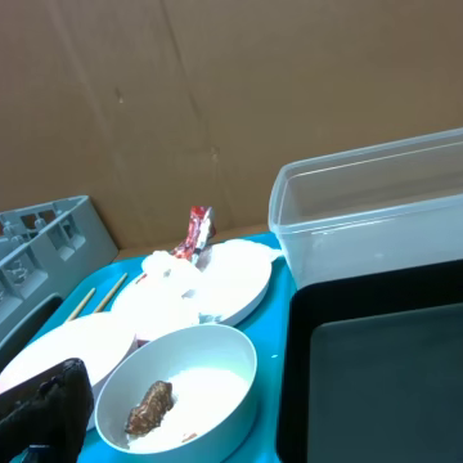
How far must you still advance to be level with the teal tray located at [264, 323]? about 266mm
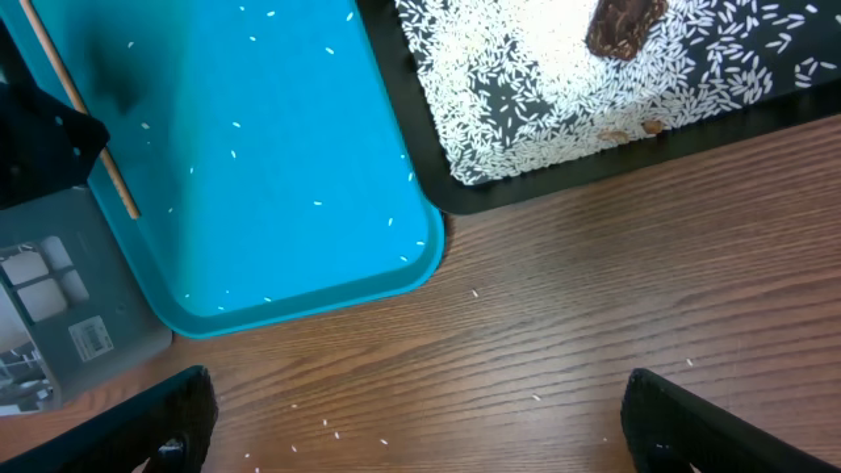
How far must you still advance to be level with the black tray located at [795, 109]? about 150mm
